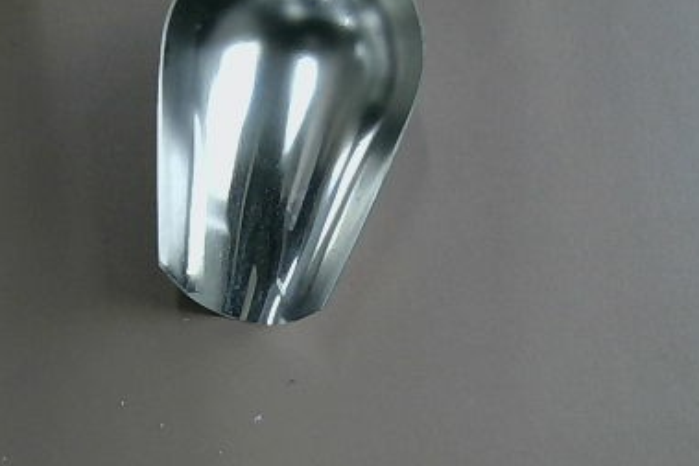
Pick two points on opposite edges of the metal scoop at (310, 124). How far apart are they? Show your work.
True size ≈ 9.2 cm
Endpoints: (156, 120), (403, 127)
Size in pixels = √((403 − 156)² + (127 − 120)²) = 247 px
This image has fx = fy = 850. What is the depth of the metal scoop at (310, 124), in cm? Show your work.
Depth = focal length × true size ÷ size in pixels = 850 × 9.2 ÷ 247 = 31.7 cm
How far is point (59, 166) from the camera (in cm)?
35.3
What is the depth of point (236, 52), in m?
0.32
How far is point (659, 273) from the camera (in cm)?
34.1
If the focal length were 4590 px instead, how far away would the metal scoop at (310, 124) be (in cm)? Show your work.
Depth = focal length × true size ÷ size in pixels = 4590 × 9.2 ÷ 247 = 171.0 cm
